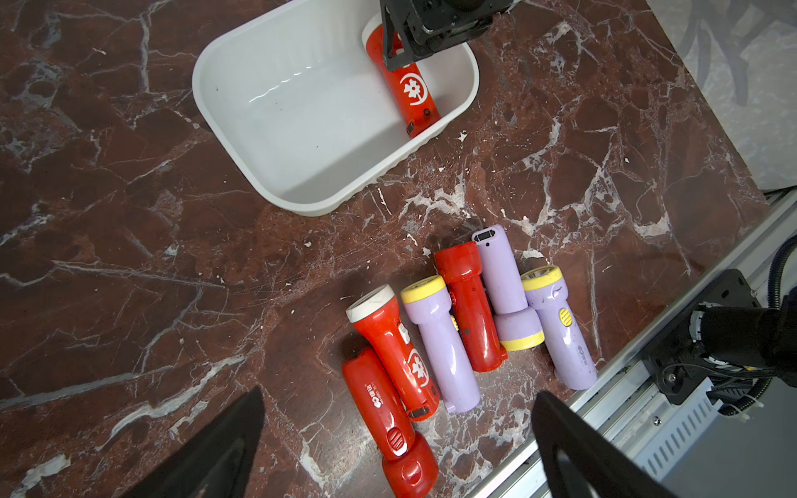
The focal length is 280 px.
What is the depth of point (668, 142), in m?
0.407
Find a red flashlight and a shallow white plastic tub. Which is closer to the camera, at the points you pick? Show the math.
Red flashlight: at (458, 262), depth ≈ 27.3 cm
Shallow white plastic tub: at (300, 111), depth ≈ 30.3 cm
Comparison: 27.3 < 30.3
Answer: red flashlight
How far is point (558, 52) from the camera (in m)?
0.392
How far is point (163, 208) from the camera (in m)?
0.267
